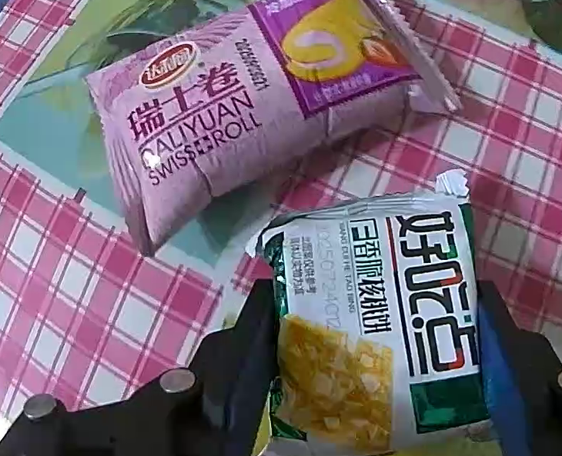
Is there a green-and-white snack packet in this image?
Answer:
yes
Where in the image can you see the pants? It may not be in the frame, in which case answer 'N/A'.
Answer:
N/A
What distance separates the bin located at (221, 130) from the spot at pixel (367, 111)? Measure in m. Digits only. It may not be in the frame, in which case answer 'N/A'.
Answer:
N/A
